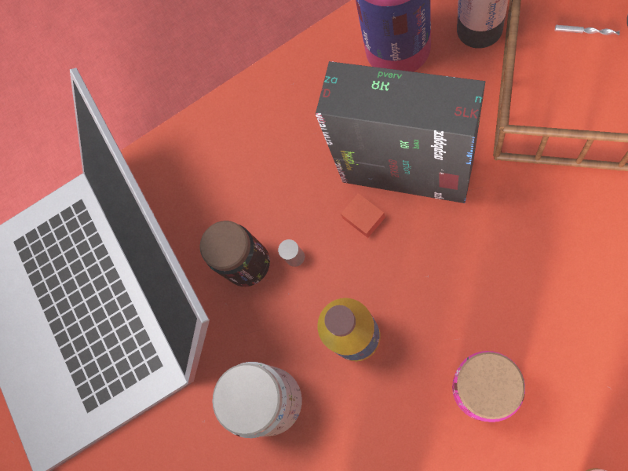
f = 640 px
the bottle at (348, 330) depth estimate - 0.64 m
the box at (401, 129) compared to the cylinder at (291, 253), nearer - the box
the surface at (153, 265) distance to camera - 0.71 m
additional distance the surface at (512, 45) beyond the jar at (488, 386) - 0.10 m
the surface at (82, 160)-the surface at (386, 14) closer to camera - the surface at (386, 14)
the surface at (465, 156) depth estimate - 0.65 m
